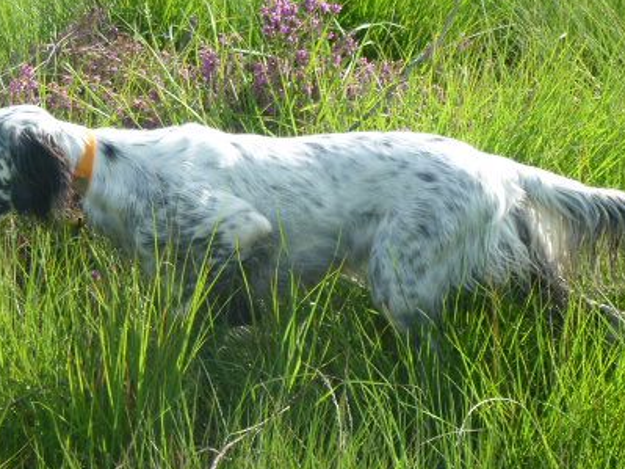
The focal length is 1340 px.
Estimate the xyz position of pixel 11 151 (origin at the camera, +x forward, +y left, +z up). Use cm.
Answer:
(379, 85, 23)

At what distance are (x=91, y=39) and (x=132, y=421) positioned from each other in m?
2.52

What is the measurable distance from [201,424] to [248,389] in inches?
6.1

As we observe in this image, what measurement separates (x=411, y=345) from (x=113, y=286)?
830 millimetres

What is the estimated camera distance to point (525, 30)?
5627 millimetres

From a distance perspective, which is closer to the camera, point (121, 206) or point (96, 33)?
point (121, 206)

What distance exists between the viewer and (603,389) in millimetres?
3144

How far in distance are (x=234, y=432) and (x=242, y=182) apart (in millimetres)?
1124

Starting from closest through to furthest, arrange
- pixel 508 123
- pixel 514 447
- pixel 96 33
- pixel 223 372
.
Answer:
pixel 514 447 → pixel 223 372 → pixel 508 123 → pixel 96 33

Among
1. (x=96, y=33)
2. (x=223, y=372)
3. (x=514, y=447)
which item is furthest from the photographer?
(x=96, y=33)

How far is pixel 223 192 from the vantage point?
389 centimetres

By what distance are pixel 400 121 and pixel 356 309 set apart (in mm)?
910

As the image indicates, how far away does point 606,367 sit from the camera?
10.6 feet

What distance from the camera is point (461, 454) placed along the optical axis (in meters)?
3.10

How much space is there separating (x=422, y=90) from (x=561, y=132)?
568mm

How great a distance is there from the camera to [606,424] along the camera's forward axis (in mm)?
3045

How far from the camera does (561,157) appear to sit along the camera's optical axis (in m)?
4.39

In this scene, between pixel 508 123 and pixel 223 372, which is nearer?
pixel 223 372

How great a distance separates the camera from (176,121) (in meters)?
4.61

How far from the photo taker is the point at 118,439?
10.2 feet

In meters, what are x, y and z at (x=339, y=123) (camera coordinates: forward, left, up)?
(4.63, -0.09, 0.38)

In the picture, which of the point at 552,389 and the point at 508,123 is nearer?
the point at 552,389

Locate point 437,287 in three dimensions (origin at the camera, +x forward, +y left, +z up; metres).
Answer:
(3.73, -0.35, -0.15)
